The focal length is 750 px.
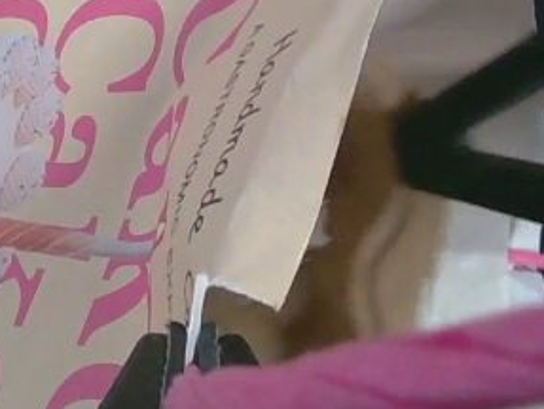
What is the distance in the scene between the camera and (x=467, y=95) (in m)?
0.158

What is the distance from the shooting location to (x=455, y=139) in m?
0.162

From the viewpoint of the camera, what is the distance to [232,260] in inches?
4.20

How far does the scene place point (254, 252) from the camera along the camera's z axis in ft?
0.351

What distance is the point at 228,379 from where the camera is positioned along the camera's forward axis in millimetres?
78

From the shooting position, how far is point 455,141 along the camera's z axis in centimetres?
16.2

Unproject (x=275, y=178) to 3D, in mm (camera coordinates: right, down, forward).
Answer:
(0, -4, 114)

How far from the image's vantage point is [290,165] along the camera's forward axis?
4.53 inches

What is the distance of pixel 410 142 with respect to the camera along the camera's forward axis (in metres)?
0.168

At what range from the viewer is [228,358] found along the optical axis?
8.5 centimetres
